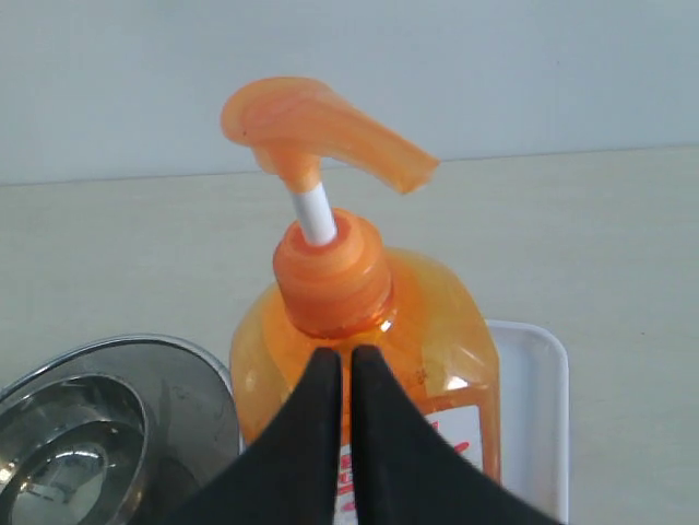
### I want to know how far point (70, 394) is from the camera.
0.382 metres

### How far is point (301, 226) located from point (79, 155)?
0.700 metres

### checking depth order, point (301, 226) or point (79, 155) nearer the camera?
point (301, 226)

